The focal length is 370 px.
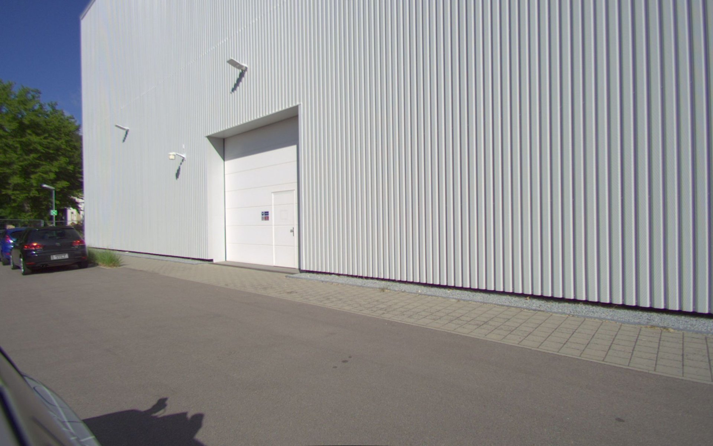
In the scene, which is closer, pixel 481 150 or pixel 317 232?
pixel 481 150

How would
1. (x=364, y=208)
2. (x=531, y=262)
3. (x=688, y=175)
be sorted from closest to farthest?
(x=688, y=175) → (x=531, y=262) → (x=364, y=208)

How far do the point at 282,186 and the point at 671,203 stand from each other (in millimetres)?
8975

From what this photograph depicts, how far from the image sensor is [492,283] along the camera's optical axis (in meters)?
6.31

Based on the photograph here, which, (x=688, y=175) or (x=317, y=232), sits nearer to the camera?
(x=688, y=175)

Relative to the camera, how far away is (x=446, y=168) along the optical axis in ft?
22.6

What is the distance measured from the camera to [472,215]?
6.59 meters

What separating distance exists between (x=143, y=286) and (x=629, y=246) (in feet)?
31.6

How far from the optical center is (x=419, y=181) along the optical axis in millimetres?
7309

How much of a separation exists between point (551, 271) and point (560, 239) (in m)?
0.50

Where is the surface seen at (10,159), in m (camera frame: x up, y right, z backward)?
(5.04, -28.49, -31.03)

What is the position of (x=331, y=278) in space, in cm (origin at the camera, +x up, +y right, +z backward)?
(-127, -46, -864)

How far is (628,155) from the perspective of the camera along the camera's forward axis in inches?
201

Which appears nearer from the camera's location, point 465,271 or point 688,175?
point 688,175

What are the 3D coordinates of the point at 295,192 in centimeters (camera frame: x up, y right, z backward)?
(83, -163, -1080)

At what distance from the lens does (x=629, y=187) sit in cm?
510

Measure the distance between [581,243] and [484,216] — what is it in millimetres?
1513

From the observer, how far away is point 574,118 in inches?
217

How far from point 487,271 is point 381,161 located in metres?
3.08

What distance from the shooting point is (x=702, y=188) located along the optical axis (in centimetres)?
462

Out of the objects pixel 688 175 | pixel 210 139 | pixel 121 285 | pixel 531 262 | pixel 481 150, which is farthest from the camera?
pixel 210 139

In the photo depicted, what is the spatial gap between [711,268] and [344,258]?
6.11 m

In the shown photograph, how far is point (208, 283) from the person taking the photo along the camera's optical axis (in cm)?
887
